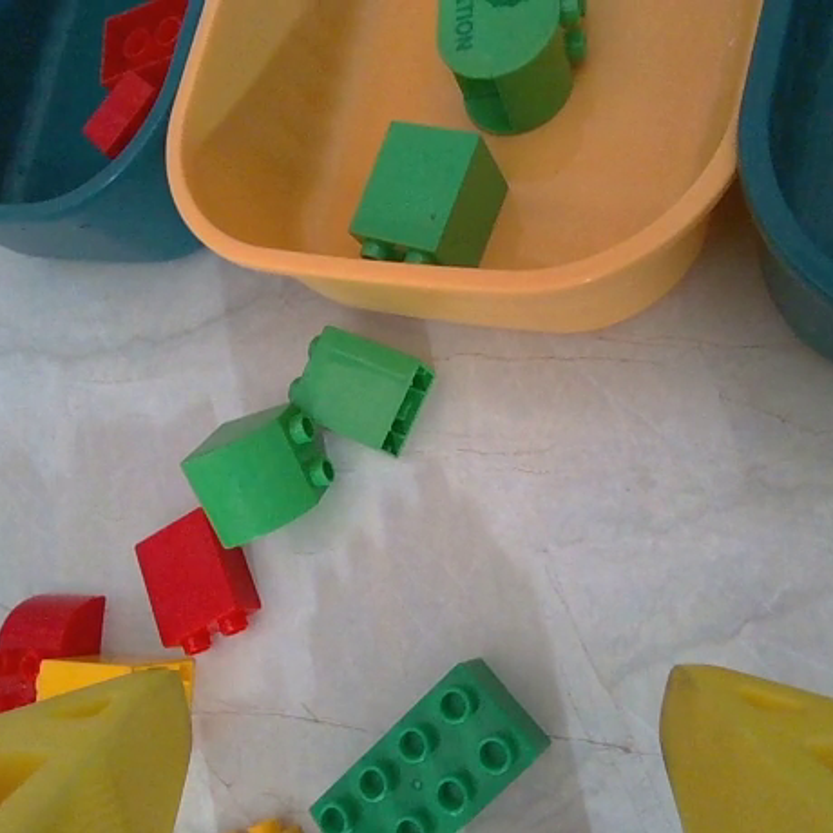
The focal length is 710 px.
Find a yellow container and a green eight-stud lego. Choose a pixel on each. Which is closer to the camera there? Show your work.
Yellow container: pixel (638, 272), depth ≈ 16.6 cm
Green eight-stud lego: pixel (430, 779), depth ≈ 19.3 cm
Comparison: 16.6 < 19.3
Answer: yellow container
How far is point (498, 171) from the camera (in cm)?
22.7
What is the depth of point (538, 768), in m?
0.20
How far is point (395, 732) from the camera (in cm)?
19.7
